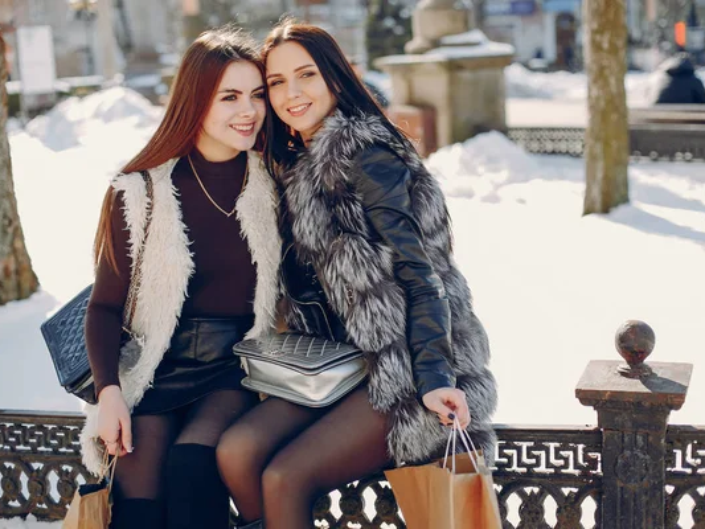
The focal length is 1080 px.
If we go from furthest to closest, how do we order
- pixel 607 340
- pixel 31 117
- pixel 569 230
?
pixel 31 117 > pixel 569 230 > pixel 607 340

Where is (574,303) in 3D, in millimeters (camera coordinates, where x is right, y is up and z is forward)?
(1480, -260, 7205)

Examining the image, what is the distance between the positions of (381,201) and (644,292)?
4.45m

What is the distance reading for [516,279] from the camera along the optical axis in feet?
25.9

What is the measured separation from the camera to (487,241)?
364 inches

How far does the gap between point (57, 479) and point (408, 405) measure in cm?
198

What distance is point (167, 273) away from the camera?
137 inches

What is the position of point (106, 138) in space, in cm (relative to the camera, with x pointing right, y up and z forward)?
(-356, 183, 1570)

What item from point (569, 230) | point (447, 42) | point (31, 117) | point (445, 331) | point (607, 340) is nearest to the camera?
point (445, 331)

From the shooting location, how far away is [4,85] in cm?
709

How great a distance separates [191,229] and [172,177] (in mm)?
191

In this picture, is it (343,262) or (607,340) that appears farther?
(607,340)

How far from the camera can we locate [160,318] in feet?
11.4

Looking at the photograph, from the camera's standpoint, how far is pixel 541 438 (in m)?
3.69

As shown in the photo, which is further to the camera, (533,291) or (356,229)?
(533,291)

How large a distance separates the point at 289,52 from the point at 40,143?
42.6 ft

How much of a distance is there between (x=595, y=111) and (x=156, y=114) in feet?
32.1

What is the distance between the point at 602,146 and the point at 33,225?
5384mm

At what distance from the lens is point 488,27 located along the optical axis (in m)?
49.8

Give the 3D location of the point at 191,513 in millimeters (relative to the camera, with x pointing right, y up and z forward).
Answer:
(-481, -743, 3229)

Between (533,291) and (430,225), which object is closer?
(430,225)

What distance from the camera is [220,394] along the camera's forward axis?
3.47 m

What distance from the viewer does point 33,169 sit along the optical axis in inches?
500
